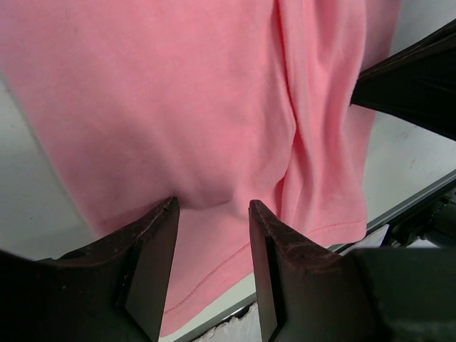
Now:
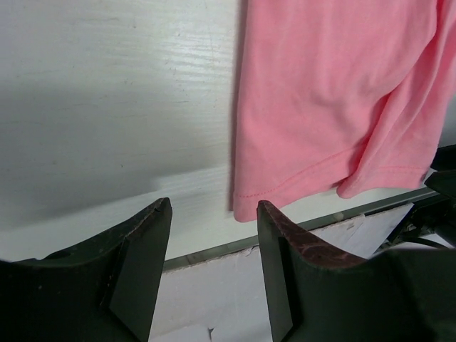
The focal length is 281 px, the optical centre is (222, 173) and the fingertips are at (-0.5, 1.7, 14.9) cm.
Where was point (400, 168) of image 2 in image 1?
[336, 225]
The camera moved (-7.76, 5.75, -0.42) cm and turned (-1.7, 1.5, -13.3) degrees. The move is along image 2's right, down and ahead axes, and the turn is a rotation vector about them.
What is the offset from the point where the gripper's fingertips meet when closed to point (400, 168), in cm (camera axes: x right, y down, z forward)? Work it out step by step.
Same point in image 1: (336, 225)
Lens distortion: small
Corrected for the turn = (336, 225) rotated by (1.7, -1.5, 13.3) degrees = (313, 240)
Shift in x = 313 - 400 = -87 px
Pixels from centre = 313 - 222 = 91 px
Depth = (focal length * move right - pixels from centre * move ahead) / shift = (281 * (-7.76) - 91 * (-0.42)) / (-87) = (-2180.56 - (-38.22)) / (-87) = -2142.34 / (-87) = 24.6 cm
Right of the camera: about 15.8 cm
Down from the camera: about -0.5 cm
From the fingertips = (right, down, depth) - fingertips = (15.8, -0.5, 24.6) - (-0.5, 1.7, 14.9) = (16.3, -2.2, 9.7) cm
Is that point where the fingertips would close? no
